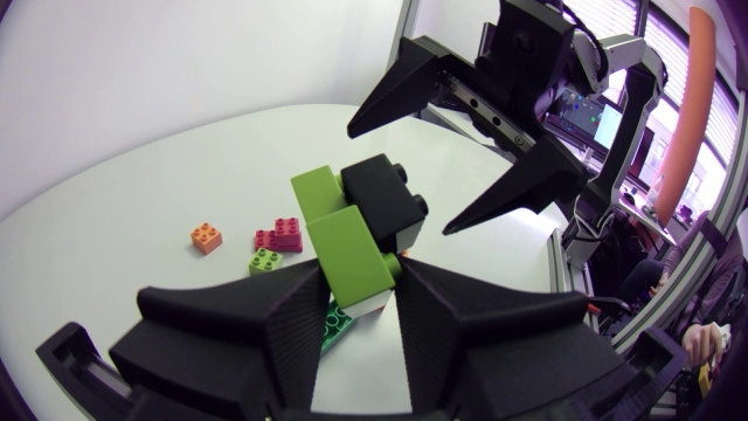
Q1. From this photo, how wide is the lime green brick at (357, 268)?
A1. About 19 mm

